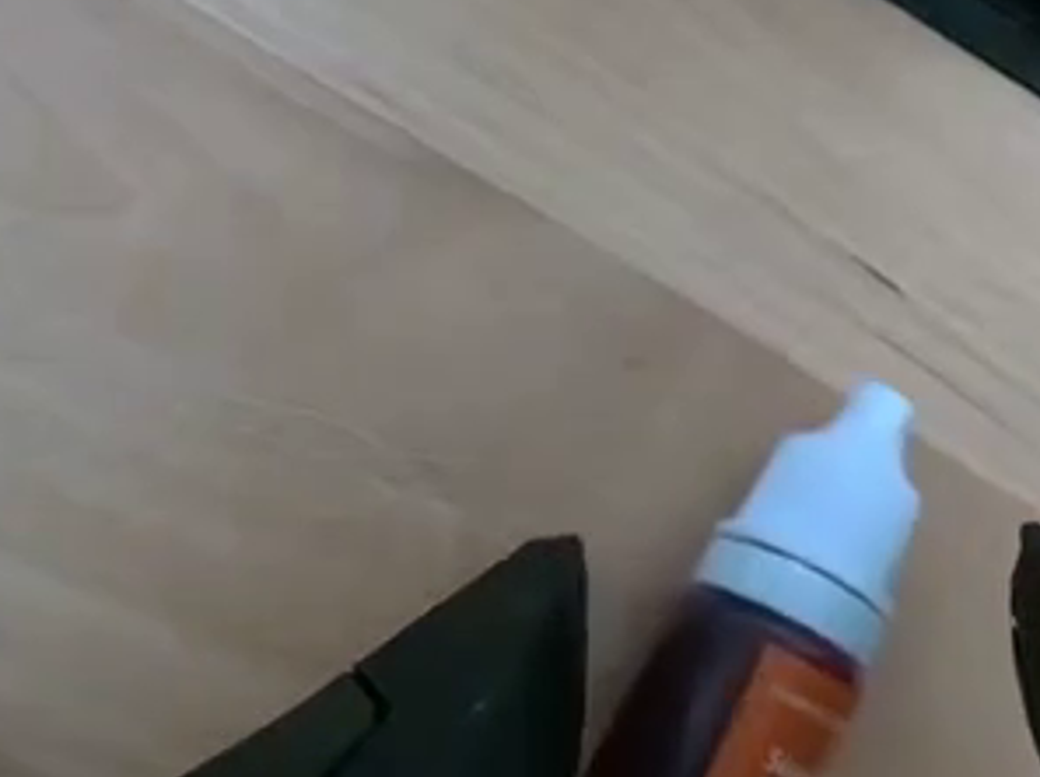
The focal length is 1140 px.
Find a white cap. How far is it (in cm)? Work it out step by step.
Pixel: (803, 558)
Opposite edges: (765, 470), (909, 542)
Size in the image = √((909 − 765)² + (542 − 470)²) = 161 px
Real size ≈ 1.6 cm
Distance = focal length × real size ÷ size in the image = 1140 × 1.6 ÷ 161 = 11.3 cm
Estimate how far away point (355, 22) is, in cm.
11.4
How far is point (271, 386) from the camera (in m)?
0.10
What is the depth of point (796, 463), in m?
0.11
